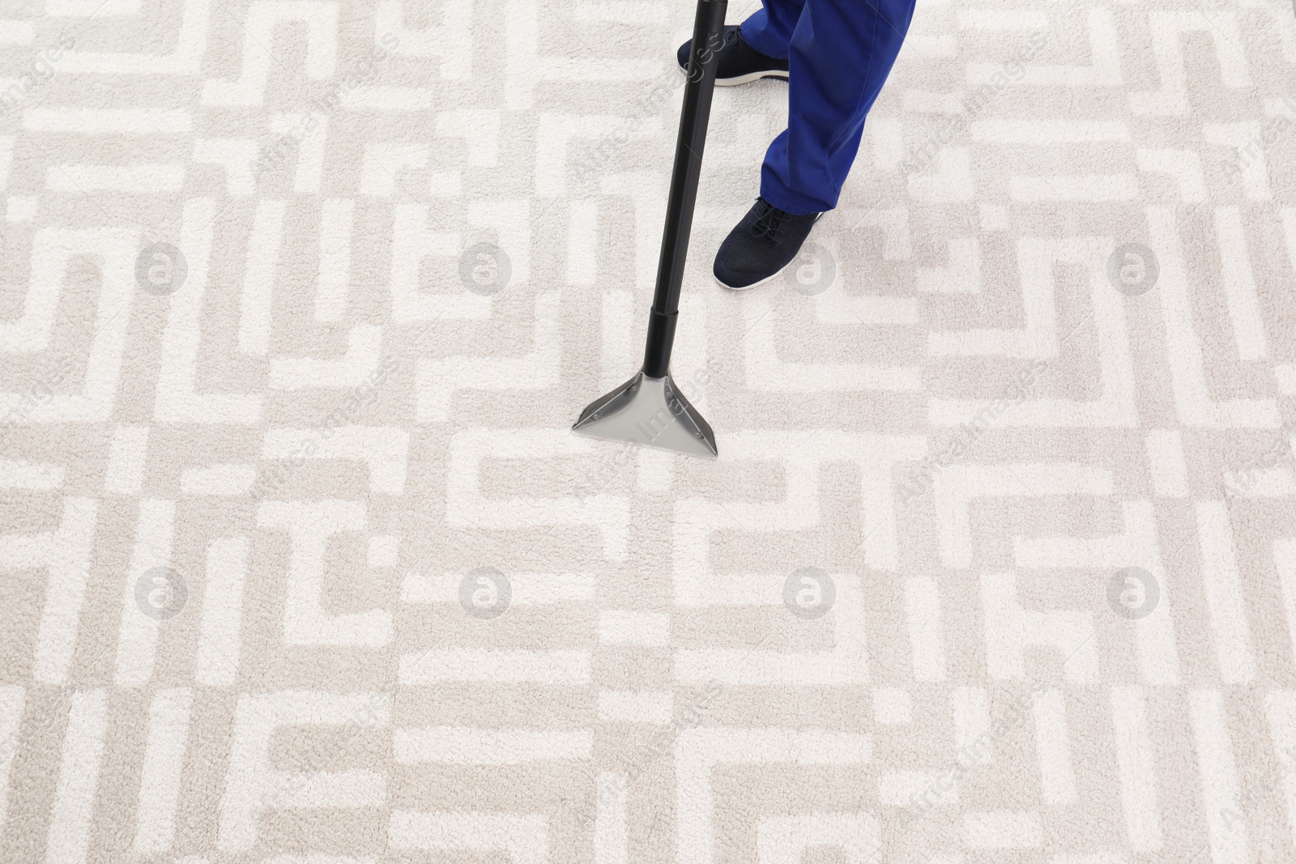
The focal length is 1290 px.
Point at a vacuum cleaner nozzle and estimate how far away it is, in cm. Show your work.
Position in the image: (648, 417)
Edges: (587, 407), (714, 433)
Apparent span = sqrt((714 - 587)**2 + (433 - 407)**2) = 130 px
True span ~ 23.3 cm
Depth = focal length * true span / apparent span = 1290 * 23.3 / 130 = 231.2 cm
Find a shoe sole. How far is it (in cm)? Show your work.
Position in the image: (768, 278)
Edges: (729, 289), (822, 218)
Apparent span = sqrt((822 - 729)**2 + (289 - 218)**2) = 117 px
True span ~ 22.6 cm
Depth = focal length * true span / apparent span = 1290 * 22.6 / 117 = 249.2 cm
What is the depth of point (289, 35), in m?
2.655
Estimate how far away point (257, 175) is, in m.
2.527
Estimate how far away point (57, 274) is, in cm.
243.0
